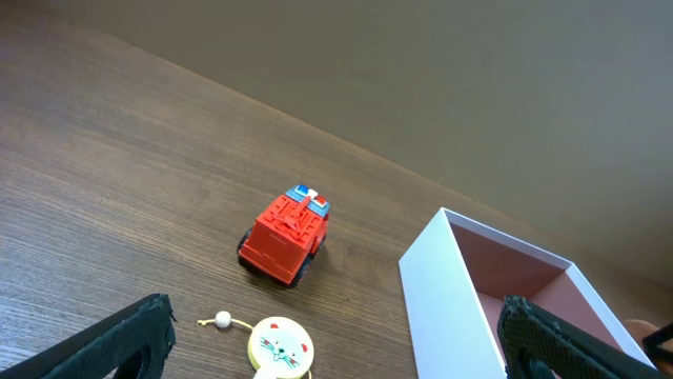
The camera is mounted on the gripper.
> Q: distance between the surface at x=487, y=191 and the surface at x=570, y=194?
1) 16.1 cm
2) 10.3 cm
1) 16.1 cm
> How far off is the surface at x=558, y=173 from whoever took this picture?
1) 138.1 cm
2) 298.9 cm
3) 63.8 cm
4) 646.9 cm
3) 63.8 cm
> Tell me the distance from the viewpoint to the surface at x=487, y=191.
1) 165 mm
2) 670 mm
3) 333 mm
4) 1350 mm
2) 670 mm
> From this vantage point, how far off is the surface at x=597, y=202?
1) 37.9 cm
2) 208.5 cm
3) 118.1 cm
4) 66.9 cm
4) 66.9 cm
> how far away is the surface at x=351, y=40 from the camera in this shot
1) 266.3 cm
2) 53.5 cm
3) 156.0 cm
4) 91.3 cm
2) 53.5 cm
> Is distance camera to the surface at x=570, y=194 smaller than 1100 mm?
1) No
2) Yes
2) Yes
